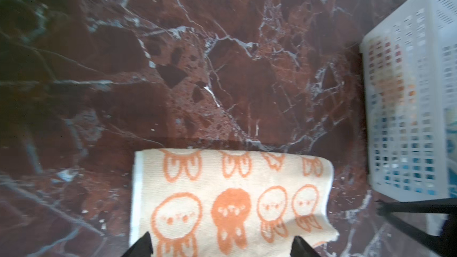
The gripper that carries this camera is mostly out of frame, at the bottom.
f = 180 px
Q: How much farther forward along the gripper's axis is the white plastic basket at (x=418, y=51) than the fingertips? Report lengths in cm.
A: 21.9 centimeters.
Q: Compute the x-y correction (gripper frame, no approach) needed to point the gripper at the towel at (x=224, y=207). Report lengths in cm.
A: Right 0.6 centimeters, then down 6.2 centimeters.
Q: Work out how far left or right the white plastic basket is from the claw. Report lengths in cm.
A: Right 28.6 centimeters.
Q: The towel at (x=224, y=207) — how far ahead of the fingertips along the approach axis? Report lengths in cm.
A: 9.0 centimeters.
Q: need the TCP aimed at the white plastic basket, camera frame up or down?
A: Up.
